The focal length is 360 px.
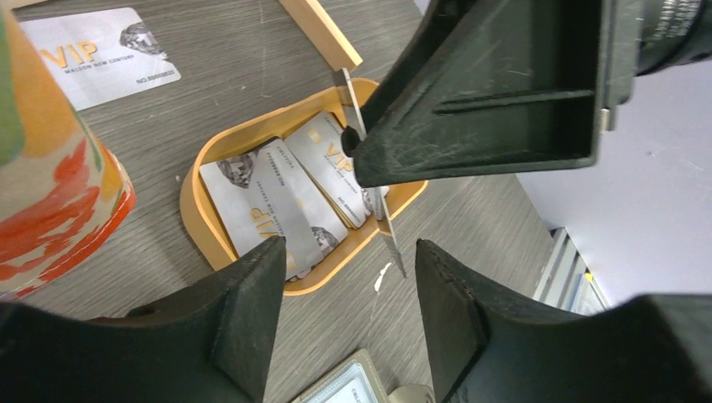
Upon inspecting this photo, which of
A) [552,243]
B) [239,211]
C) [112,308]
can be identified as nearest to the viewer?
[112,308]

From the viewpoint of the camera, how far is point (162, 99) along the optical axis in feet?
0.741

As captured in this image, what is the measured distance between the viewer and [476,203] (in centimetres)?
40.4

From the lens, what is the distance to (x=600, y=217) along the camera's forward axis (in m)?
0.481

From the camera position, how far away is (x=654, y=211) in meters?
0.440

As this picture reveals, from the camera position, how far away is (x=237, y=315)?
87 mm

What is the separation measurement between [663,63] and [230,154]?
22.6 cm

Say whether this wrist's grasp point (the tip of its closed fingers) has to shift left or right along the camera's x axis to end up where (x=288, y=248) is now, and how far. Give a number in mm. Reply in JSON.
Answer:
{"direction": "left", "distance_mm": 41}

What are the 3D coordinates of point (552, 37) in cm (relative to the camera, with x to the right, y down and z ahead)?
(6.5, -5.5, 11.8)

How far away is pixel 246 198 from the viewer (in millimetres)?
228

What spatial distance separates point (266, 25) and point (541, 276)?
1.340ft

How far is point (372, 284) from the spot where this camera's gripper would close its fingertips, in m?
0.141

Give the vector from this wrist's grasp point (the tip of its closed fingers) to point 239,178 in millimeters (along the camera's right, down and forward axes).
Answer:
(-71, -34, 80)

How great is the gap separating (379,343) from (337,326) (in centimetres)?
4.0

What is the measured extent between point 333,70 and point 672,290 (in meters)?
0.518

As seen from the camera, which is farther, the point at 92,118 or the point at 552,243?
the point at 552,243

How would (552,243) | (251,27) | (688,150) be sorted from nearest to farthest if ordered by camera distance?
(251,27) → (688,150) → (552,243)

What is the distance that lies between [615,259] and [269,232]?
0.498 metres

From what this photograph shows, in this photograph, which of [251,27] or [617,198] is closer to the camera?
[251,27]

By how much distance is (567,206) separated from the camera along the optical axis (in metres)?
0.500

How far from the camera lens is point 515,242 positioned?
0.428 meters

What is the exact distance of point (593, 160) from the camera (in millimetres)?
117

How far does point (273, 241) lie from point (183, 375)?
3.08 inches

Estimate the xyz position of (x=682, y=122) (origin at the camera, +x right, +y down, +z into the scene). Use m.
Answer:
(0.348, -0.086, 0.383)

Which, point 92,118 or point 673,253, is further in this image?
point 673,253

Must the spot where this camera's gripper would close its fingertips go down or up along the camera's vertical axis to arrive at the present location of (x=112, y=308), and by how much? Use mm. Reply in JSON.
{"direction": "down", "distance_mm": 35}

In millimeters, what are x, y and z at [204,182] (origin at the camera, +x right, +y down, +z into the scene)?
(-92, -13, 220)
